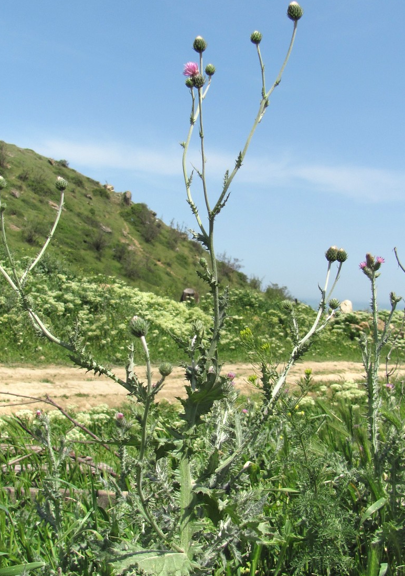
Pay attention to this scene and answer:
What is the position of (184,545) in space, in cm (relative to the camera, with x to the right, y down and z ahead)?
(-5, 69, 135)

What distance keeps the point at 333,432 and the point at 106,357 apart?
725 centimetres

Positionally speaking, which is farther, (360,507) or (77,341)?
(360,507)

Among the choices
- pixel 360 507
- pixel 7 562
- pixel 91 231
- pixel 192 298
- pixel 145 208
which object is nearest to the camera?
pixel 7 562

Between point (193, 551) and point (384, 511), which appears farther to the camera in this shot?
point (384, 511)

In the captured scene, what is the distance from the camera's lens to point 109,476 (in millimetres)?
2038

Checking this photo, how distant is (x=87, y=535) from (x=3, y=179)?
4.78 feet

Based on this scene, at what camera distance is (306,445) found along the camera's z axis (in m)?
2.35

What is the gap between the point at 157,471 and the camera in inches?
66.1

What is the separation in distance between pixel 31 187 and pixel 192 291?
98.4 feet

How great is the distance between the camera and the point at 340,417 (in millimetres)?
3553

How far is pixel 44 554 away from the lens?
2.09m

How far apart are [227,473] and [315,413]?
3.28 metres

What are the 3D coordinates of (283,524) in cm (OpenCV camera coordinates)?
(37, 107, 230)

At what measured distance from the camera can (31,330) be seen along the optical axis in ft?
33.1

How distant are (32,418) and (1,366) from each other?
4213mm

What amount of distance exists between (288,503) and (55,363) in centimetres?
753

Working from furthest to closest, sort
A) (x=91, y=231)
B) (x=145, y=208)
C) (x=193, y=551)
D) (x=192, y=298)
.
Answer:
(x=145, y=208)
(x=91, y=231)
(x=192, y=298)
(x=193, y=551)

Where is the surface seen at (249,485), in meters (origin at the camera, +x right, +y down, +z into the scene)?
(0.23, 0.95, 2.42)

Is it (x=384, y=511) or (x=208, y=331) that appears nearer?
(x=208, y=331)

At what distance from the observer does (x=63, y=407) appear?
592cm

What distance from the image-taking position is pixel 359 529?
2155mm

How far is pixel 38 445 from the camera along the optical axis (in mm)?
3261
